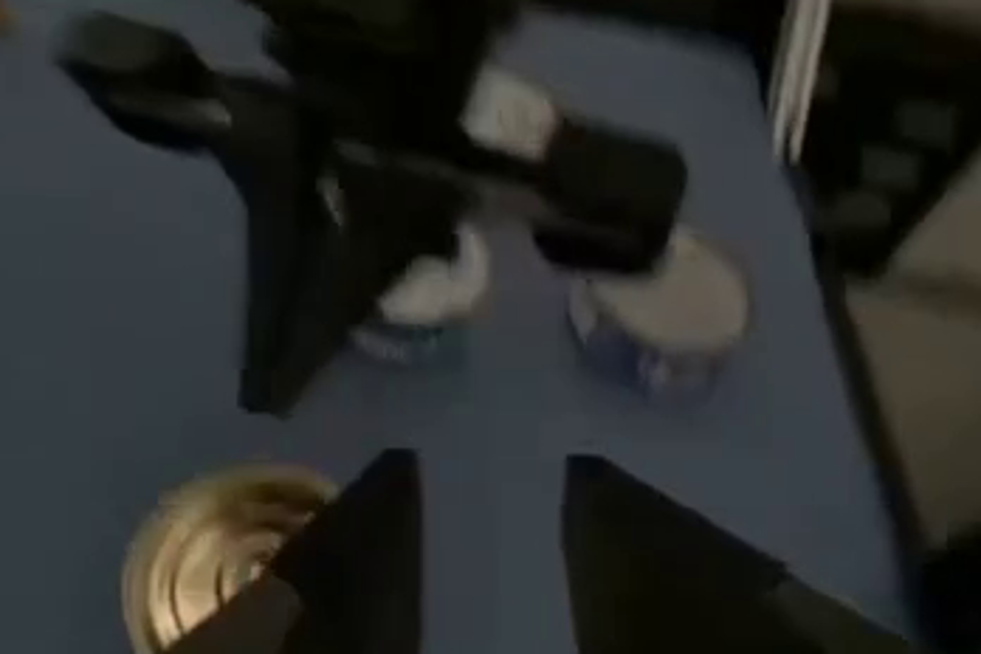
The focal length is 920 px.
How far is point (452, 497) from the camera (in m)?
0.383
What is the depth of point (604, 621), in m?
0.090
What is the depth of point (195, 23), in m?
0.552
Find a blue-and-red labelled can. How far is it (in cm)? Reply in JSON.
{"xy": [661, 322], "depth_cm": 42.0}
